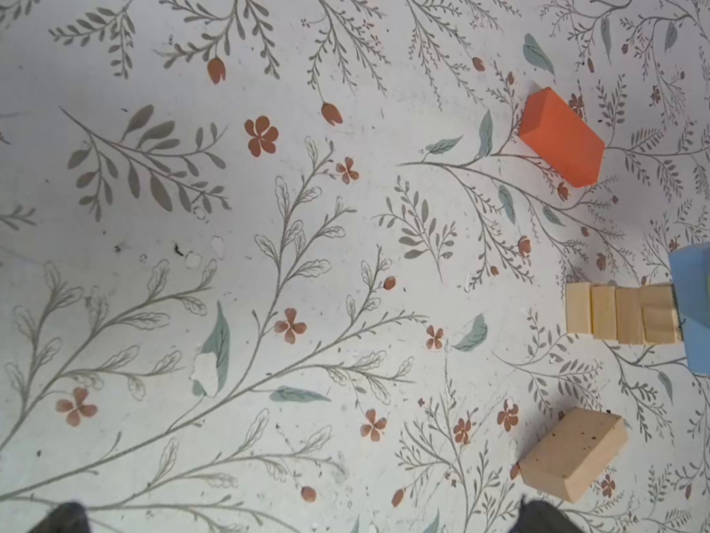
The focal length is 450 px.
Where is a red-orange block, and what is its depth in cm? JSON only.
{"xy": [556, 132], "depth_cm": 27.6}
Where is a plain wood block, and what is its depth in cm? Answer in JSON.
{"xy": [578, 449], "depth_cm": 25.0}
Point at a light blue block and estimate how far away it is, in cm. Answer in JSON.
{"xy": [699, 261], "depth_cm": 22.8}
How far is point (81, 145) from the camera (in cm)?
16.9
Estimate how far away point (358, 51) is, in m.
0.23
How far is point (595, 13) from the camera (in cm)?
33.1
